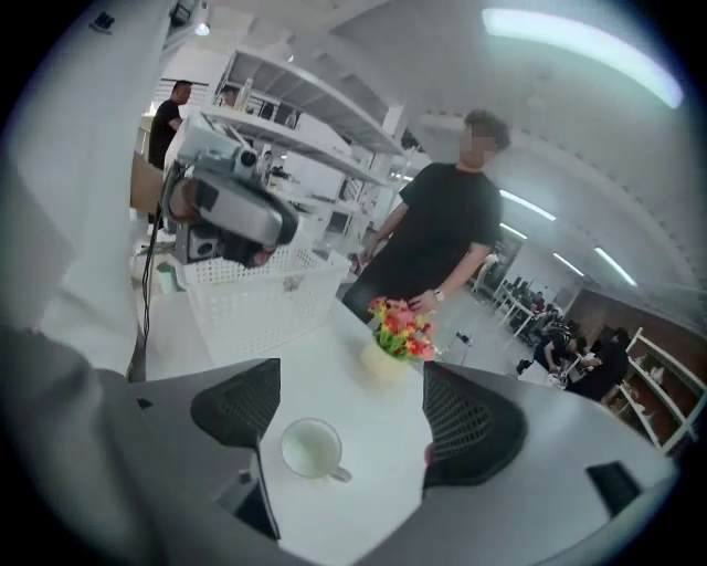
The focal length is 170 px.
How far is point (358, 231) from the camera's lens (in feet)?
8.157

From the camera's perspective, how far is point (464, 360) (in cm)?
190.8

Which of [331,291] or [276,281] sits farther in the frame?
[331,291]

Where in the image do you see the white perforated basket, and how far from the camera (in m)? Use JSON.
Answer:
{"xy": [260, 293], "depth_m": 0.257}

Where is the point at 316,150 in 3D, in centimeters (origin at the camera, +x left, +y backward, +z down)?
(29.6, -114.9, -107.8)

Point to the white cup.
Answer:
[312, 451]

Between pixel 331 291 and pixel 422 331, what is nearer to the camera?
pixel 422 331

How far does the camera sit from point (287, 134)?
0.848 metres

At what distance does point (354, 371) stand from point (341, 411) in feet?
0.361

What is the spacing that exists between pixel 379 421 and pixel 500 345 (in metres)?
3.802

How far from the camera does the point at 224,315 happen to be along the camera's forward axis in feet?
0.740

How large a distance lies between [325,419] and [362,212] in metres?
1.847

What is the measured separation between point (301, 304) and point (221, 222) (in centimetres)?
28.3

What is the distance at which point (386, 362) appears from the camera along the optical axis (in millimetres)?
383

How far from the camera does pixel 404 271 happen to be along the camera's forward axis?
85.4 centimetres

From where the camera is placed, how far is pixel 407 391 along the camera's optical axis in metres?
0.385

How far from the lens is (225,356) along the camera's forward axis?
0.266 meters

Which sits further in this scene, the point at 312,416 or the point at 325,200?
the point at 325,200

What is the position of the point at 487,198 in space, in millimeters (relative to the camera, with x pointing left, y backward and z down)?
(-649, -620, -400)
